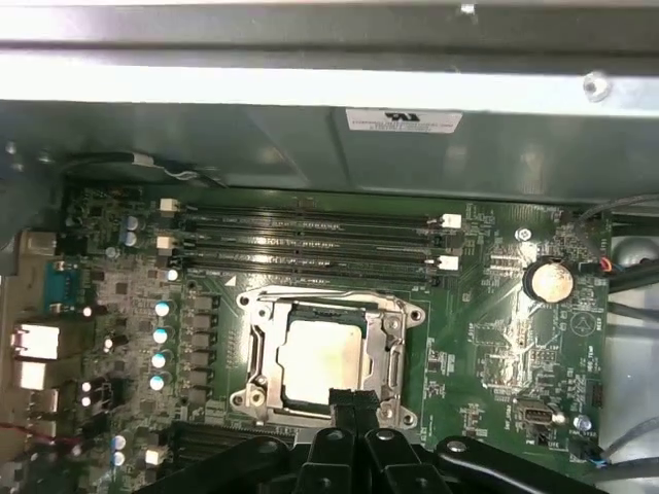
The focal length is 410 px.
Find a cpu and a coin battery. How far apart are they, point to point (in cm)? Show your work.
Cpu: pixel (321, 358), depth: about 21.8 cm
Coin battery: pixel (548, 281), depth: about 20.7 cm
Gap in the image plane: about 12.4 cm
Depth gap = 21.8 - 20.7 = 1.1 cm
Total distance = sqrt(gap in the image plane^2 + depth gap^2) = sqrt(12.4^2 + 1.1^2) = 12.4 cm
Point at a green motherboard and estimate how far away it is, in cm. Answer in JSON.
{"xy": [494, 341], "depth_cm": 21.6}
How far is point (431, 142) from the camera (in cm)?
13.0
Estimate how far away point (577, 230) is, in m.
0.207
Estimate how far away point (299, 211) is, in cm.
22.8
